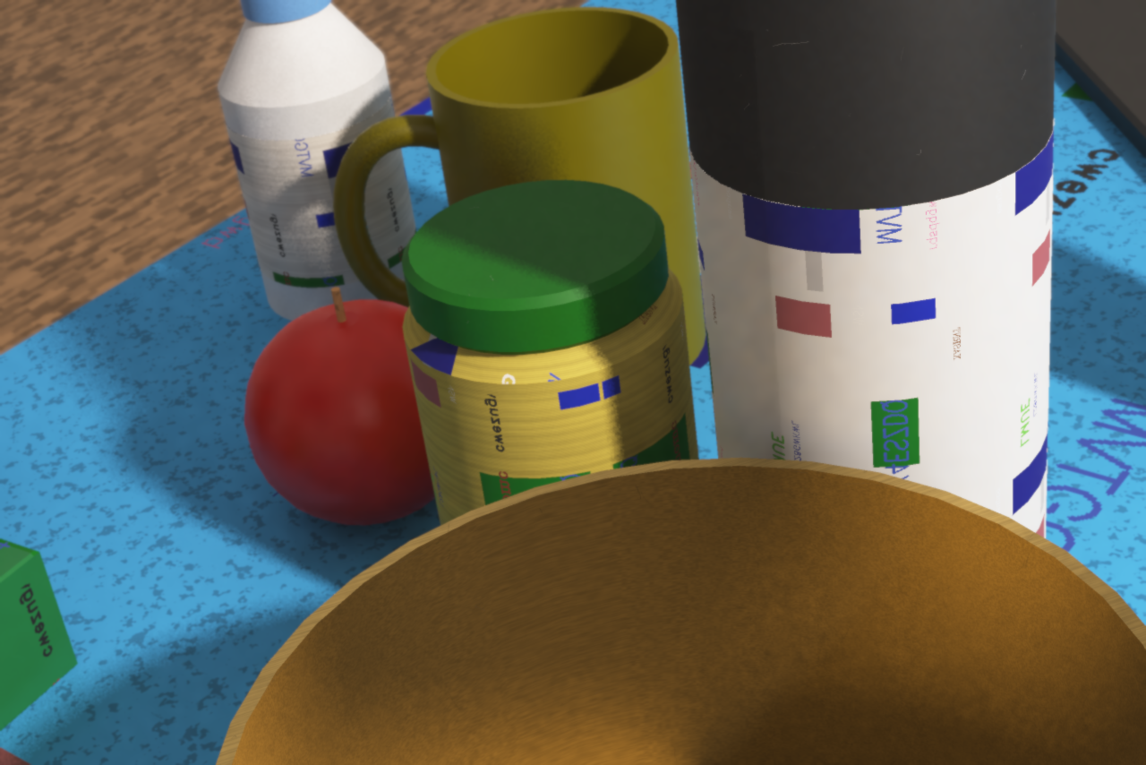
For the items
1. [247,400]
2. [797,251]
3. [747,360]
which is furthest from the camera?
[247,400]

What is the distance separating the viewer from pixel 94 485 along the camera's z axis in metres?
0.585

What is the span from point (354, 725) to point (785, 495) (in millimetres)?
101

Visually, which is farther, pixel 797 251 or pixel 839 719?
pixel 839 719

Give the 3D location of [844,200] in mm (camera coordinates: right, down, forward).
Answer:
(53, -35, 360)

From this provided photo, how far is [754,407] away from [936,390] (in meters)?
0.040

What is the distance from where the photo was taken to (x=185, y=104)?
2.639 m

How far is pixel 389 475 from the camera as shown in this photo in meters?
0.518

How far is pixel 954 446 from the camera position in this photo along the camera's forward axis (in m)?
0.391

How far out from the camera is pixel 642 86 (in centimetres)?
54.4

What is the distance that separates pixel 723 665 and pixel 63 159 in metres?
2.259

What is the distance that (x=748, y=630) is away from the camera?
1.346ft

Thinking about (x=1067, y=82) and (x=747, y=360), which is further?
(x=1067, y=82)

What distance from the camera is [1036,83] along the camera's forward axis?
0.362m

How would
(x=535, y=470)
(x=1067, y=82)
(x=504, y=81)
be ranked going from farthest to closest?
(x=1067, y=82) → (x=504, y=81) → (x=535, y=470)

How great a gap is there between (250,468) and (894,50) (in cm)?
30.3

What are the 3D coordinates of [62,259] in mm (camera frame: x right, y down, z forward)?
(-624, -151, 2264)

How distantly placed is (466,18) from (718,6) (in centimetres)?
249.3

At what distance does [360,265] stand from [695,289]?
0.355 ft

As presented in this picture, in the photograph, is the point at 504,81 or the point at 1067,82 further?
the point at 1067,82

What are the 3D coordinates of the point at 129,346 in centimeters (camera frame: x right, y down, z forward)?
(-15.8, -1.3, 65.9)

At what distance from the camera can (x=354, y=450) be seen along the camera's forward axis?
513mm

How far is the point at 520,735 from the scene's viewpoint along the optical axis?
414 millimetres
